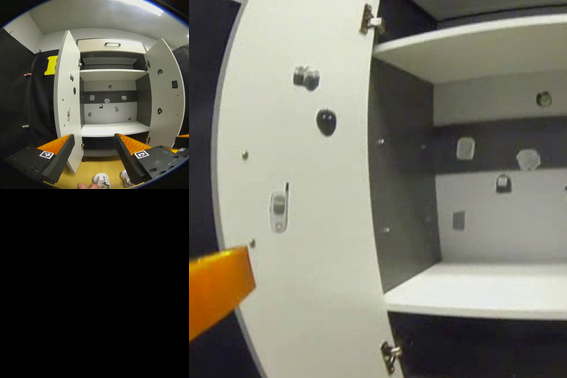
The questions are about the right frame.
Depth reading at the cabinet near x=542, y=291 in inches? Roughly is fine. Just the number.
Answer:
19
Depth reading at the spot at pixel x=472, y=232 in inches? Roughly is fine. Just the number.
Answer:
30
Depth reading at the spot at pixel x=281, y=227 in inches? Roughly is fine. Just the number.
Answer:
16
